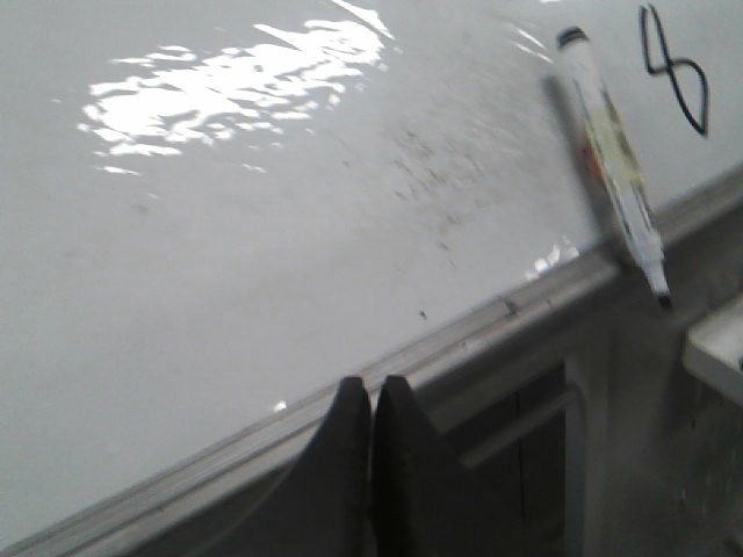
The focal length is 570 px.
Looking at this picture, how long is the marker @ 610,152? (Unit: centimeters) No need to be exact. Probably 15 centimeters.
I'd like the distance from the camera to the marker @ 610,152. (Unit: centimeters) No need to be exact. The depth is 28 centimeters.
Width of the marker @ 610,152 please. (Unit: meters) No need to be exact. Looks like 0.02 meters.
